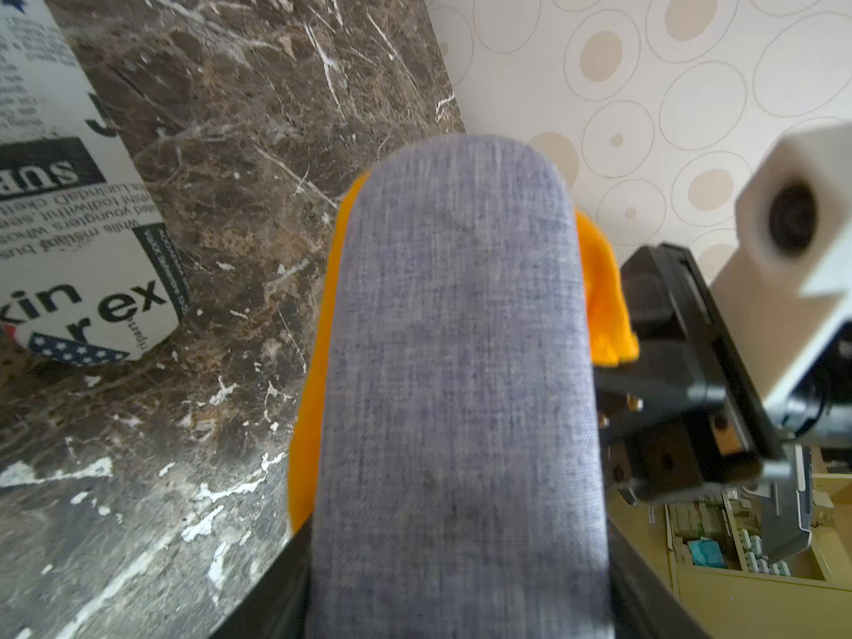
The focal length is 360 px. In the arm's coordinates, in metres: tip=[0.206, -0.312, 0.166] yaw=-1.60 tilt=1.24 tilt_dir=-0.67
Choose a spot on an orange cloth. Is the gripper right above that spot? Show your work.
Orange cloth: at (614, 342)
Where the gripper would land: (171, 502)
Gap right in the picture ≈ 0.041 m
Gap up in the picture ≈ 0.051 m
Picture right, in the arm's axes = (cos(yaw), sin(yaw)) = (cos(-1.60), sin(-1.60)) = (-0.029, -1.000)
Picture up, in the arm's axes = (-sin(yaw), cos(yaw)) = (1.000, -0.029)
Move = gap right × picture right + gap up × picture up = 0.041 × (-0.029, -1.000) + 0.051 × (1.000, -0.029) = (0.050, -0.042) m
Goal = tip + move = (0.206, -0.312) + (0.050, -0.042) = (0.256, -0.354) m
Length of the move = √(0.050² + (-0.042)²) = 0.065 m
Lined up (within 0.02 m)? 0.065 ≥ 0.02, so no
